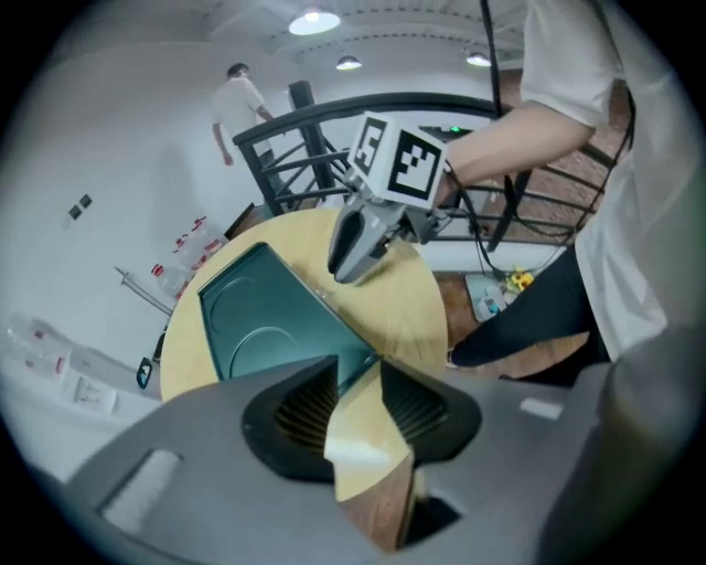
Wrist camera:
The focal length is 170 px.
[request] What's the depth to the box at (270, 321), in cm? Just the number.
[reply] 17.1
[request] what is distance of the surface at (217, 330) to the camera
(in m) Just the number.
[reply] 0.171
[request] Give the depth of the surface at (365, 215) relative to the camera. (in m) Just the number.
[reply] 0.196
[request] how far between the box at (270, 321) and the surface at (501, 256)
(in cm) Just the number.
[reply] 140.1
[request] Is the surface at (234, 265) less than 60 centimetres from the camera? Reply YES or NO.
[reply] YES
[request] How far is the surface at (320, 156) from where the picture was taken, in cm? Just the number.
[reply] 65.5
